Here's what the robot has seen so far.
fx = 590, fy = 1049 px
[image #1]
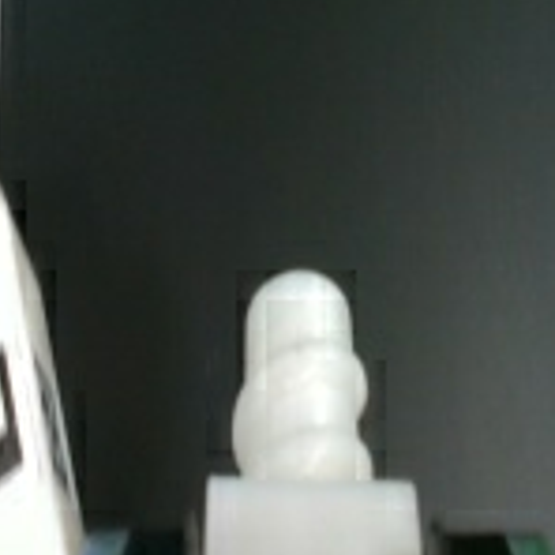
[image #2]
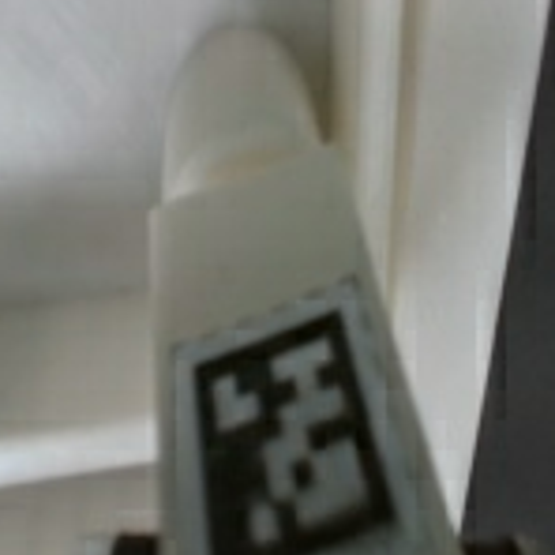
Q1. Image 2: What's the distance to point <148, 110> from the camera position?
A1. 12.5 centimetres.

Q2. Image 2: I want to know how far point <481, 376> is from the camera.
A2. 12.3 centimetres.

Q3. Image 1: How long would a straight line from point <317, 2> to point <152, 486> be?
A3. 11.0 centimetres.

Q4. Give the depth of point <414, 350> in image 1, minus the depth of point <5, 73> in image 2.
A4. 5.7 centimetres.

